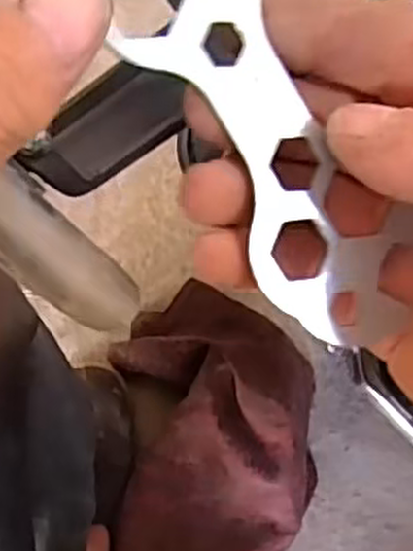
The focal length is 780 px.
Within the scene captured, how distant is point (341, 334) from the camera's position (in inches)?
7.65

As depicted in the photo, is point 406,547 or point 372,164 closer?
point 372,164

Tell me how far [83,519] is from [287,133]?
1.450ft

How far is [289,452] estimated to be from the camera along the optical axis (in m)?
0.620

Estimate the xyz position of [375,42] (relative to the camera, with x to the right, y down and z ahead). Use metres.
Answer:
(0.037, -0.051, 0.187)

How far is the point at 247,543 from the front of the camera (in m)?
0.635

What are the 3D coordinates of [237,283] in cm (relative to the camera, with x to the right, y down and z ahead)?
(0.7, 0.2, 19.0)

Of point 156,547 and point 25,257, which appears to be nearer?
point 25,257

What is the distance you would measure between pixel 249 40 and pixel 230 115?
16 millimetres

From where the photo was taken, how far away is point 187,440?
61.1cm

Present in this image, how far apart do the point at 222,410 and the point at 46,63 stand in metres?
0.475

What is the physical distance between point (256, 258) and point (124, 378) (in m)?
0.515

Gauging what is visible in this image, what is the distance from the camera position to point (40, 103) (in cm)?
14.7

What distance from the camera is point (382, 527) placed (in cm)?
67.4

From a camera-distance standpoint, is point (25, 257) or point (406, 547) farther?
point (406, 547)

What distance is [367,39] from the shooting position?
18.7cm

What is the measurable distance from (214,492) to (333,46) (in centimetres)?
51.6

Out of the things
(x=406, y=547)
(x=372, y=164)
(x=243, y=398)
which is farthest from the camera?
(x=406, y=547)

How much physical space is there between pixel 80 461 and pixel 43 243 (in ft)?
1.337

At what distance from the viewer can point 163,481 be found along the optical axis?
0.639m

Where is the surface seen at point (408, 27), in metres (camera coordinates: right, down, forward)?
(0.044, -0.053, 0.185)

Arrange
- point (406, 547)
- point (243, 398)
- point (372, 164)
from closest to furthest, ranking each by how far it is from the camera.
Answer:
point (372, 164) → point (243, 398) → point (406, 547)

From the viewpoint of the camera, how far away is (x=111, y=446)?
638mm
